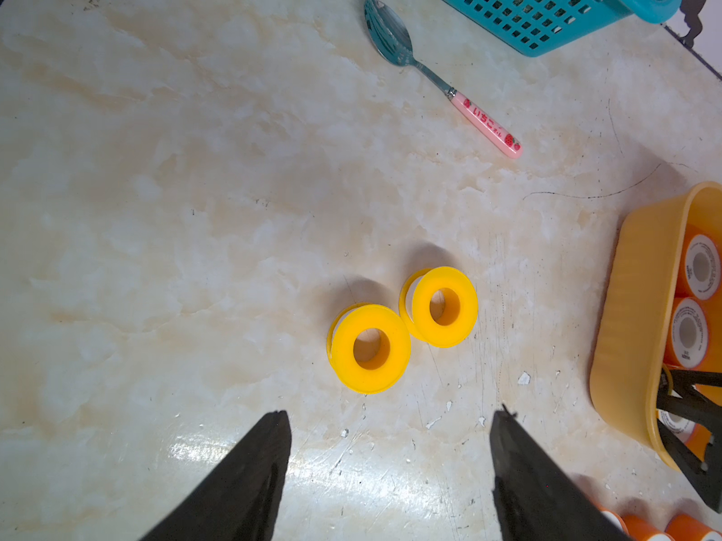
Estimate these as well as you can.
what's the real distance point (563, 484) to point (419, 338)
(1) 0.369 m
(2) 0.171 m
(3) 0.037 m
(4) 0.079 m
(2)
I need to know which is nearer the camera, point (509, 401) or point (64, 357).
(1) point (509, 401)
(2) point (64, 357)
(2)
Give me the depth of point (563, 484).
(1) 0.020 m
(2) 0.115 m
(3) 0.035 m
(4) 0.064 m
(4)
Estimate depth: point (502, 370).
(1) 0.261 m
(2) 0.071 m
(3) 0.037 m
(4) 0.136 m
(1)
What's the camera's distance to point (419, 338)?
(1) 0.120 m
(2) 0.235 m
(2)
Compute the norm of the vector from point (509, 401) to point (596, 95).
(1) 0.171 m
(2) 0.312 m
(2)
